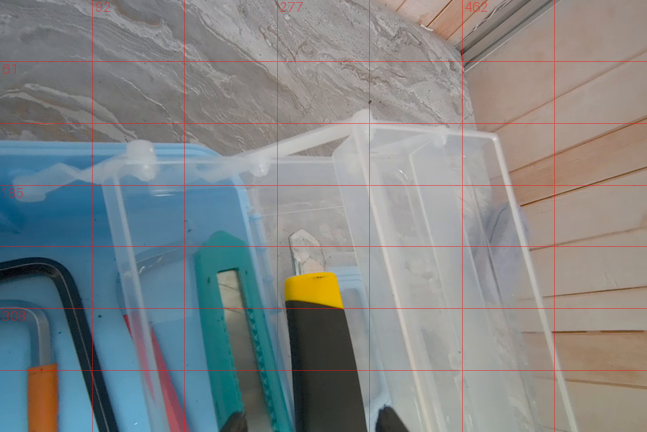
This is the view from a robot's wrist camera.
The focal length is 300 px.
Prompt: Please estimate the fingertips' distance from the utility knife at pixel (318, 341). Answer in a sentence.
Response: The fingertips are 4.8 cm from the utility knife at pixel (318, 341).

